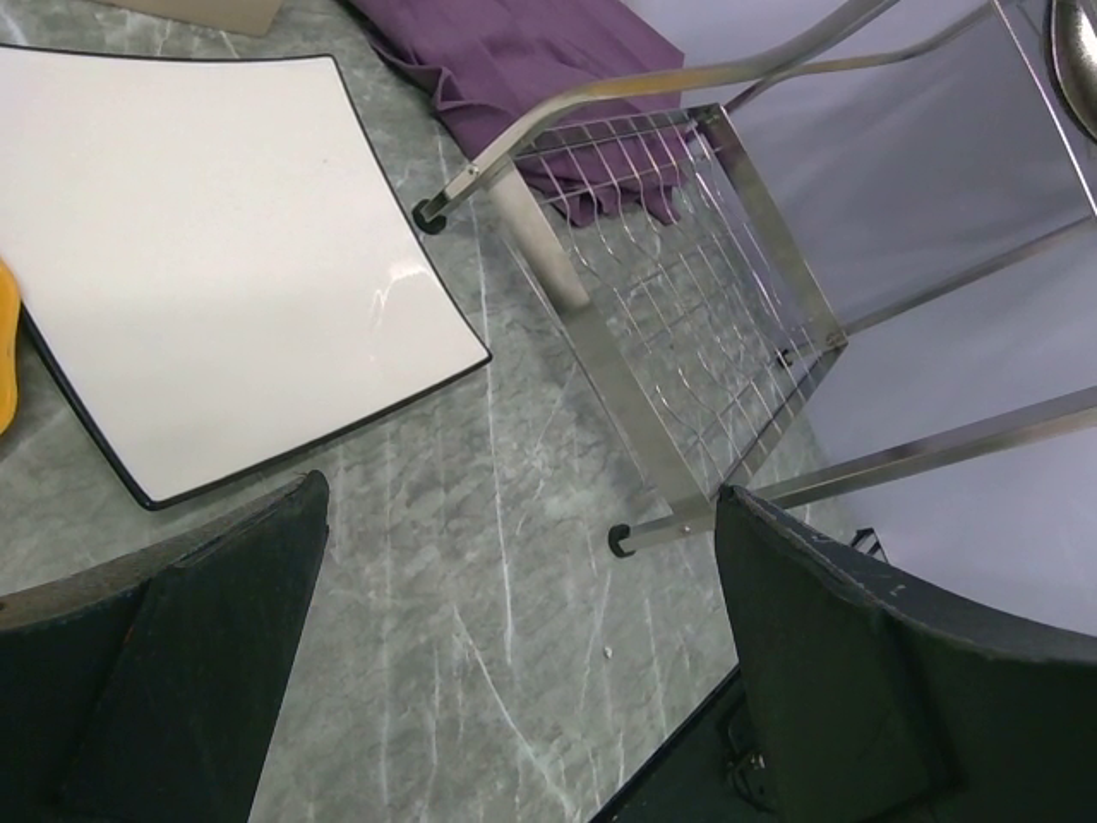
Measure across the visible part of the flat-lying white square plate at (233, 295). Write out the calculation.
Real span ≈ 21.1 cm
Edges: (109, 57), (312, 442)
Span in the image = √((312 − 109)² + (442 − 57)²) = 435 px
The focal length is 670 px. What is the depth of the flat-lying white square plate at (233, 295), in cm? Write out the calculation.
Distance = focal length × real span / span in the image = 670 × 21.1 / 435 = 32.5 cm
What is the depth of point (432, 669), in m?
0.351
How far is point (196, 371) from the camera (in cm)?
30.2
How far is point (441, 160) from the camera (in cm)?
48.0
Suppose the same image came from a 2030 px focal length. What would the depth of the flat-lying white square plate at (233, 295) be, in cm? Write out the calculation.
Distance = focal length × real span / span in the image = 2030 × 21.1 / 435 = 98.5 cm
